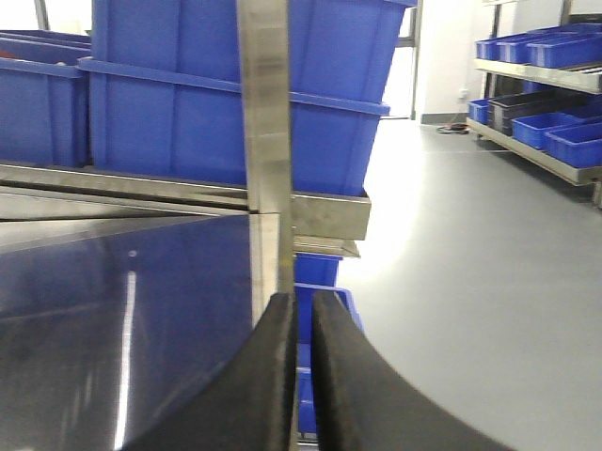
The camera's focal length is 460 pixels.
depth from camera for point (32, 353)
38.5 cm.
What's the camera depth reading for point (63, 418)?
32.0 cm.
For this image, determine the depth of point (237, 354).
8.5 cm.
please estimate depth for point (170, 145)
74.5 cm.
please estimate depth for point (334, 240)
78.0 cm.
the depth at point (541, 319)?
175.1 cm.
